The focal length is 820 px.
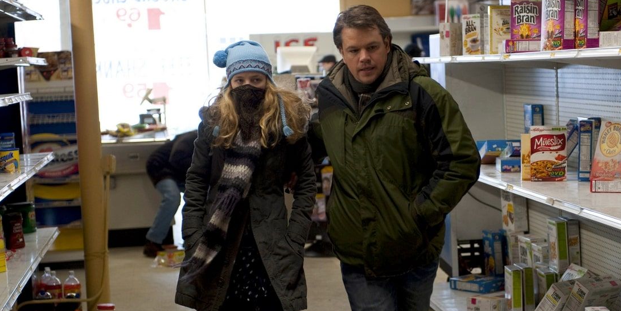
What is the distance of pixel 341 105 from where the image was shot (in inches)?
115

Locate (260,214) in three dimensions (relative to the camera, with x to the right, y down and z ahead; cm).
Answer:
(-18, 22, 302)

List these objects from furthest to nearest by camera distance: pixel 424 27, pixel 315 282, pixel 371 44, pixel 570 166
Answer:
pixel 424 27 > pixel 315 282 > pixel 570 166 > pixel 371 44

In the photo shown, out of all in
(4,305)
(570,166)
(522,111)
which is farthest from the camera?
(522,111)

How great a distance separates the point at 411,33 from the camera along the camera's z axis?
10.2 metres

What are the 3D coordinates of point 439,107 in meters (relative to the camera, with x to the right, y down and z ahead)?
(0.44, -0.16, 2.80)

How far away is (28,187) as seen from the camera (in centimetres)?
515

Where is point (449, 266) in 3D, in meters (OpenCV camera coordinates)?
(0.93, 0.75, 5.47)

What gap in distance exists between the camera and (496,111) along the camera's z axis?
5147 mm

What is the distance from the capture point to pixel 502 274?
487 cm

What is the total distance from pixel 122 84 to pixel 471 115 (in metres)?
5.04

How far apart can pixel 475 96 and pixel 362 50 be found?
2.47 m

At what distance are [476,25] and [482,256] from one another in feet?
4.93

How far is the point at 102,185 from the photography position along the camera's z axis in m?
5.04

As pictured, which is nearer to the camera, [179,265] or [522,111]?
[179,265]

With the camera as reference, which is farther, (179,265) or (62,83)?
(62,83)

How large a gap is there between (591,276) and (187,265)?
1921mm

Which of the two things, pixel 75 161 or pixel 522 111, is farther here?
pixel 75 161

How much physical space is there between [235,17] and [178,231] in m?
2.75

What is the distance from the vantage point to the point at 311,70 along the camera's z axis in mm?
7715

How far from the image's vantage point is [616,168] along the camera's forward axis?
3.37m

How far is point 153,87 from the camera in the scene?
9.15 m

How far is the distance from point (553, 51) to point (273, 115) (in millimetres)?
1168
